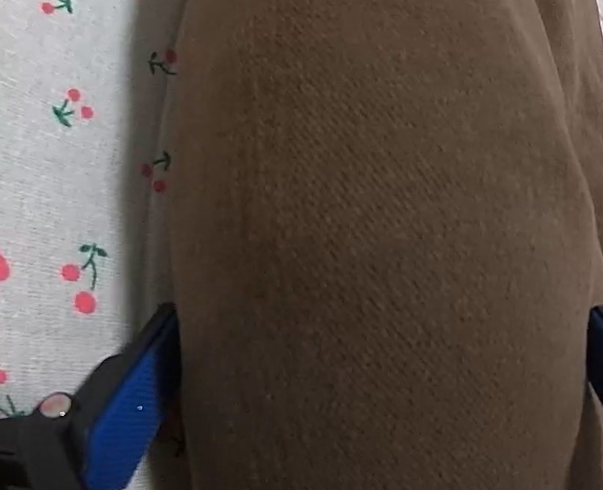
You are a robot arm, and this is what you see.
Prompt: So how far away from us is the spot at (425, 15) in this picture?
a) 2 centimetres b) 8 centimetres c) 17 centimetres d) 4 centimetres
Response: b) 8 centimetres

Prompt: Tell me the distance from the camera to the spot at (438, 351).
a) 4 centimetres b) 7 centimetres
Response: b) 7 centimetres

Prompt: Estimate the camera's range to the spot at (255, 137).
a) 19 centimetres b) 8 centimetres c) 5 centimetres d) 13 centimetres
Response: b) 8 centimetres

